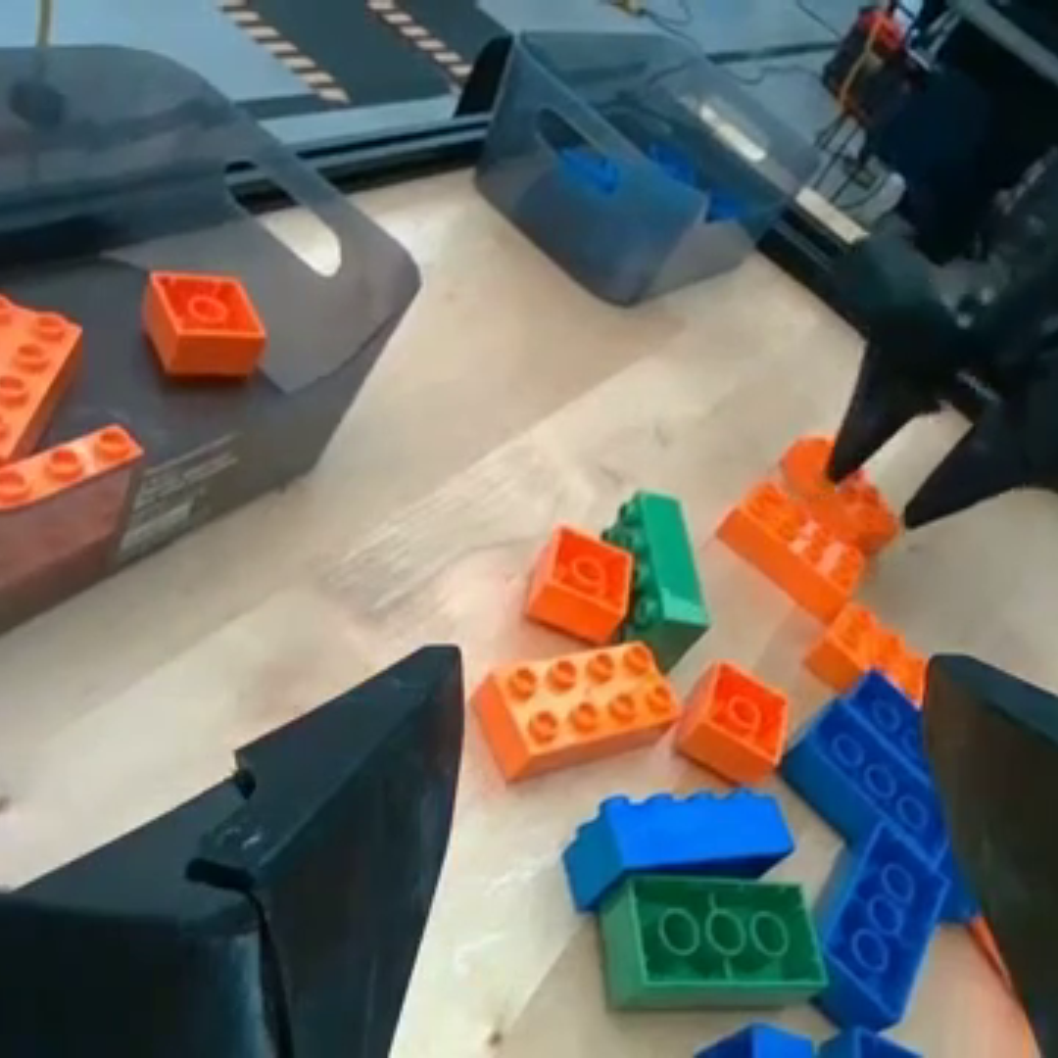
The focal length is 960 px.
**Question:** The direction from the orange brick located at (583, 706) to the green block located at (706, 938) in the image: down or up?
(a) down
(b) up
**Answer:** (a)

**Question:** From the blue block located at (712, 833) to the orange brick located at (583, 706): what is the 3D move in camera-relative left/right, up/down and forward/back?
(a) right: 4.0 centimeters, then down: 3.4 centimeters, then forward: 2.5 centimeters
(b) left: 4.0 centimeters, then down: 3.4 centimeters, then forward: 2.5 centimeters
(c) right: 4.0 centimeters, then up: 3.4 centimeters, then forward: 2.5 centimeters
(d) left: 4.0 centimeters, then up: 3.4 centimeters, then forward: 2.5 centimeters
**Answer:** (d)

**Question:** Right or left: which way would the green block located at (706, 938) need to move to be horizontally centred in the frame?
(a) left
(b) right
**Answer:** (a)

